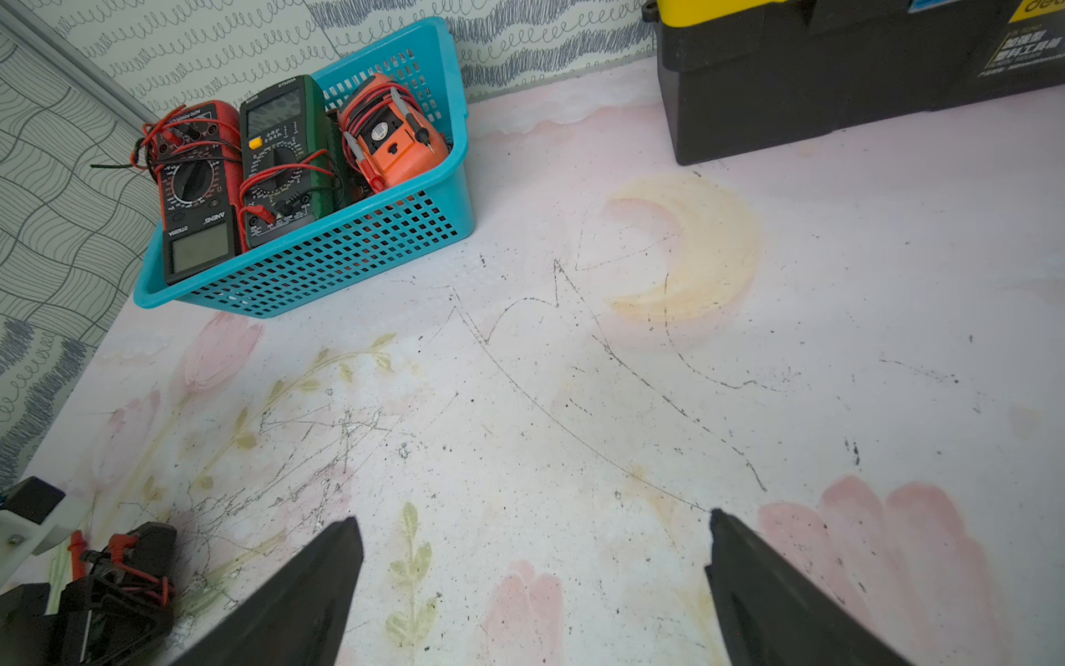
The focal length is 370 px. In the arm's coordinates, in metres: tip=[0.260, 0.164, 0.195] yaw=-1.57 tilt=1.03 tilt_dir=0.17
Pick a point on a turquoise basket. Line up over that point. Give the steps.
Turquoise basket: at (345, 255)
Spot straight below the gripper: (607, 557)
Offset right in the picture: about -0.224 m
Offset up in the picture: about 0.241 m
Picture right, in the arm's axes = (cos(yaw), sin(yaw)) = (cos(-1.57), sin(-1.57)) = (0.001, -1.000)
Picture up, in the arm's axes = (-sin(yaw), cos(yaw)) = (1.000, 0.001)
Move = offset right * picture right + offset up * picture up = -0.224 * (0.001, -1.000) + 0.241 * (1.000, 0.001) = (0.241, 0.224) m
Target = tip + move = (0.260, 0.164) + (0.241, 0.224) = (0.501, 0.388) m
Distance to move = sqrt(0.241^2 + 0.224^2) = 0.329 m
Lined up before the move (within 0.02 m)? 0.329 >= 0.02, so no
